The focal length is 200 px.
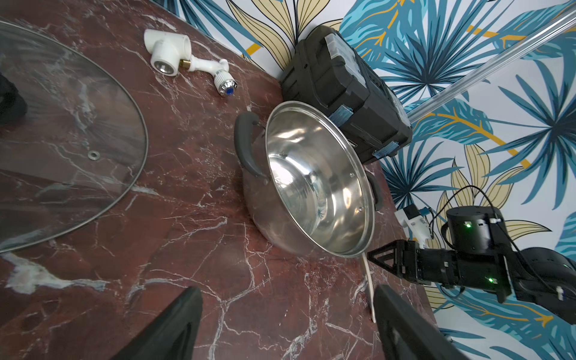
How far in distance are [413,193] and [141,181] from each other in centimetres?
88.9

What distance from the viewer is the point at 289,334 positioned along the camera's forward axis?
0.308 metres

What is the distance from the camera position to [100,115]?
25.6cm

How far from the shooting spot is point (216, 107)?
387 mm

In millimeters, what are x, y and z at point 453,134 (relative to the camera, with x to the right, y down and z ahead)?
(608, -153, 739)

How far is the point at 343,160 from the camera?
0.441m

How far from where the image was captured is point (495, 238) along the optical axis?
1.002 feet

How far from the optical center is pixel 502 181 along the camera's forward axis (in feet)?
2.034

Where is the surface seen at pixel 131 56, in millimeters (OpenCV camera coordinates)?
(-244, -180, 315)

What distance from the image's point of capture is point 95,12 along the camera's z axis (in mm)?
305

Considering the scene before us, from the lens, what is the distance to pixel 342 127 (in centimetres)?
51.0

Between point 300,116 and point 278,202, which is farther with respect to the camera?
point 300,116

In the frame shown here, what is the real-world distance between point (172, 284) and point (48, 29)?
341 mm

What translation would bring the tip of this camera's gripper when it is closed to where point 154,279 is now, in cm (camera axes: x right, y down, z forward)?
(-15.2, 5.6, 13.4)

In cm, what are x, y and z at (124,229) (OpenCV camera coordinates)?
(-18.5, 5.4, 22.8)

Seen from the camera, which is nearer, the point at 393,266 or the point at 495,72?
the point at 393,266

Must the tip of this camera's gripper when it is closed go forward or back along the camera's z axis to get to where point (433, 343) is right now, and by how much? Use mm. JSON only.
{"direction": "back", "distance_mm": 34}

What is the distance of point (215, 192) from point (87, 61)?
0.235 meters

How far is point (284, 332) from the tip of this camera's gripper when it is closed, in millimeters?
268

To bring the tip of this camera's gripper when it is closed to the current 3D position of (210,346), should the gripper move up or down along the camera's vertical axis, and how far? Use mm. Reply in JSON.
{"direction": "down", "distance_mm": 136}

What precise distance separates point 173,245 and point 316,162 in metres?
0.312

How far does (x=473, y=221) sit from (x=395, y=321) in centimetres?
34.7

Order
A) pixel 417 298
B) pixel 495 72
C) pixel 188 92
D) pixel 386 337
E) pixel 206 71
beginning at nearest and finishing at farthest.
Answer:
pixel 386 337 < pixel 188 92 < pixel 206 71 < pixel 417 298 < pixel 495 72

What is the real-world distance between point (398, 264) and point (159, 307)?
0.394 metres

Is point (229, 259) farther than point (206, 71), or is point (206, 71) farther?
point (206, 71)

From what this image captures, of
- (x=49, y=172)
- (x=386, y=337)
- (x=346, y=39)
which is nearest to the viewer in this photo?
(x=386, y=337)

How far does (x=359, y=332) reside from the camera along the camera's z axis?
15.96 inches
